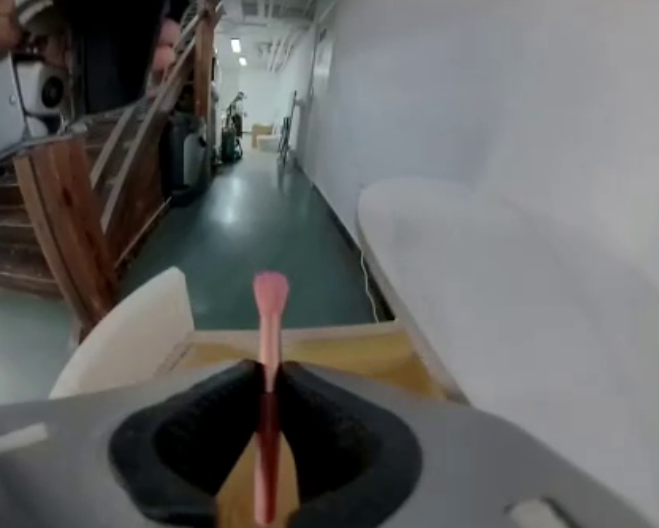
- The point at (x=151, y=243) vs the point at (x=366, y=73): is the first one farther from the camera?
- No.
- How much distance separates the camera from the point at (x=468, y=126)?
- About 2.7ft.
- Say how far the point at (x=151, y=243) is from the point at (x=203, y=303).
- 2.2ft
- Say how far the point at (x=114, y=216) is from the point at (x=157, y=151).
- It's about 2.4ft.
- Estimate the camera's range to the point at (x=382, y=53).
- Approximately 4.3ft.
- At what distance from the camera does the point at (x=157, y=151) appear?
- It's about 4.3ft away.
